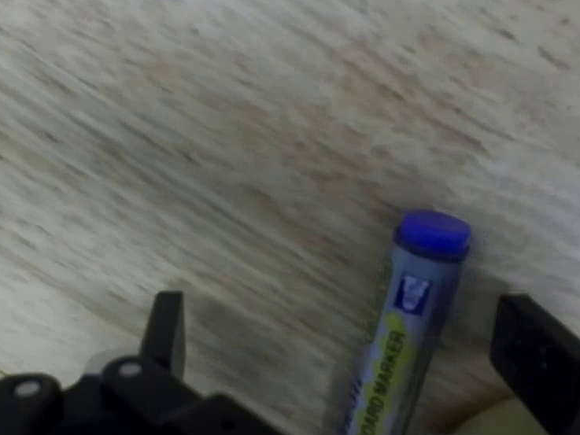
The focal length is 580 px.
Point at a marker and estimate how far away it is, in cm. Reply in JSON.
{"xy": [412, 318], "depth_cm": 14.5}
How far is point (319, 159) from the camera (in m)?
0.15
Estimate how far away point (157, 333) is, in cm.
13.2
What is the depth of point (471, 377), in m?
0.17
